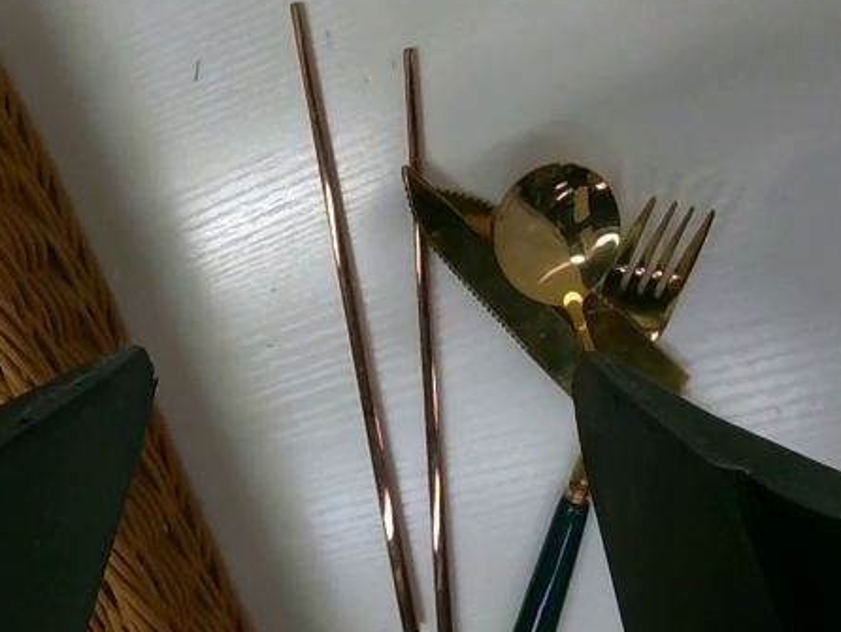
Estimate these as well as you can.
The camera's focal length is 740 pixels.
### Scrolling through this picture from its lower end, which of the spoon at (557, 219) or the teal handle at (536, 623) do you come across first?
The teal handle

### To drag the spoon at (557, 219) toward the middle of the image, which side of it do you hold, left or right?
Left

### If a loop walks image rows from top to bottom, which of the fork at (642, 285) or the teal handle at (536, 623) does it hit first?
The fork

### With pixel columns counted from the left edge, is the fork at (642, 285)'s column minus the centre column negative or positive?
Positive

